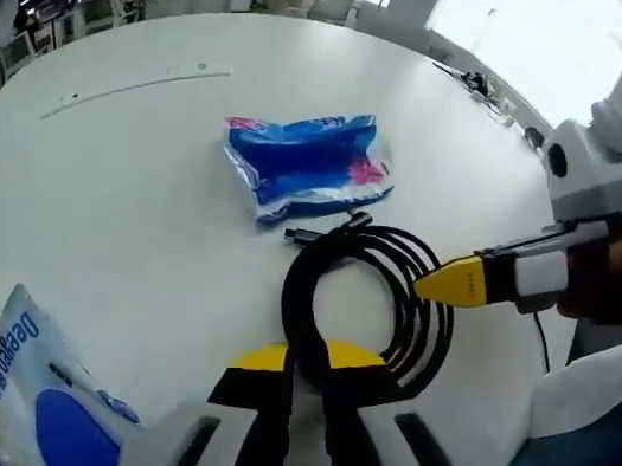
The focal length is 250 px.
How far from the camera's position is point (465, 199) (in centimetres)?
25.9

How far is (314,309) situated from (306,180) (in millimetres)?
95

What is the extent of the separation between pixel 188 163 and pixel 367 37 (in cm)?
94.6

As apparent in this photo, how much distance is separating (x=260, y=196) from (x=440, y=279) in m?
0.122

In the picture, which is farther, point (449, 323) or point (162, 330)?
point (449, 323)

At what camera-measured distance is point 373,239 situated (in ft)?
0.547

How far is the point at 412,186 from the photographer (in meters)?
0.237

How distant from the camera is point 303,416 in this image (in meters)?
0.107

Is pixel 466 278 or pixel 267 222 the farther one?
pixel 267 222

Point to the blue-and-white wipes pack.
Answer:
(45, 389)

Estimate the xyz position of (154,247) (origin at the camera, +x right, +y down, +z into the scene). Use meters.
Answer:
(-0.098, 0.009, 0.135)

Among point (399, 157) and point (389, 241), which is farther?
point (399, 157)

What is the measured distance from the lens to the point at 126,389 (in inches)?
3.39

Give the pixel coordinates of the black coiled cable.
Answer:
[365, 301]

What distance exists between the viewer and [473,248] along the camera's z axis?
0.216m

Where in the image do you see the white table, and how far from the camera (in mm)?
[133, 200], 146 mm

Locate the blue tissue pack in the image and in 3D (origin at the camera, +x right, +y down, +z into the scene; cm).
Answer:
(306,164), at (-0.4, -5.2, 18.8)

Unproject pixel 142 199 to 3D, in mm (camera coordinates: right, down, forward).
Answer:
(-120, -24, 149)

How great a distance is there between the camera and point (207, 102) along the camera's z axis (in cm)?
22.7

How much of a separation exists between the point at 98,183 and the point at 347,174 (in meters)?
0.212

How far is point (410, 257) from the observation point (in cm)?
17.1
